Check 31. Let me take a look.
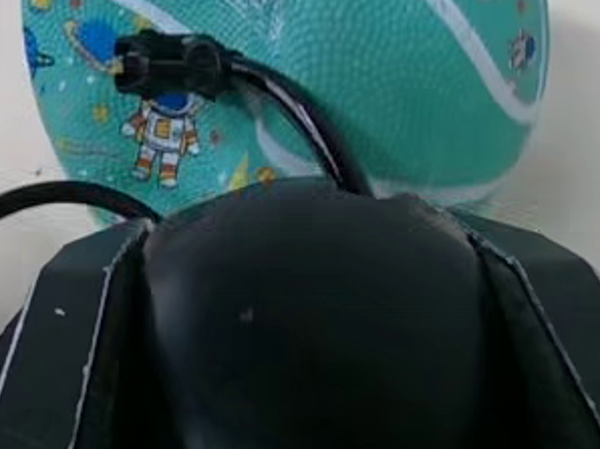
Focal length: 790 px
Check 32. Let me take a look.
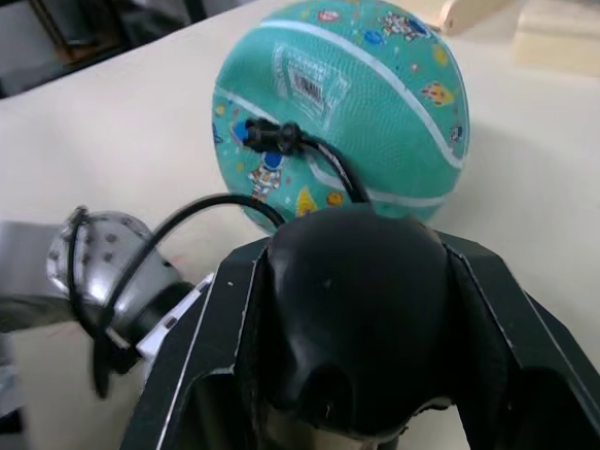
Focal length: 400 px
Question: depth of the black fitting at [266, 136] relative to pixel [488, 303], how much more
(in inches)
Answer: Something like 7.1 in.

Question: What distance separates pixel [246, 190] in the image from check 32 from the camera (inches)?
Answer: Approximately 11.0 in.

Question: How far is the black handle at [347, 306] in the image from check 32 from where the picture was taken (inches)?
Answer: It's about 2.6 in away.

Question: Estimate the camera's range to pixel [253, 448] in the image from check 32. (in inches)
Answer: I'd say 2.5 in.

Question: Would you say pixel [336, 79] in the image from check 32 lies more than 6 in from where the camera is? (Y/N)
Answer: Y.

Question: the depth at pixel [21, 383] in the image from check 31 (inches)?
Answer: I'd say 2.4 in.

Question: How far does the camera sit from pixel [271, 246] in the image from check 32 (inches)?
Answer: Approximately 3.2 in.

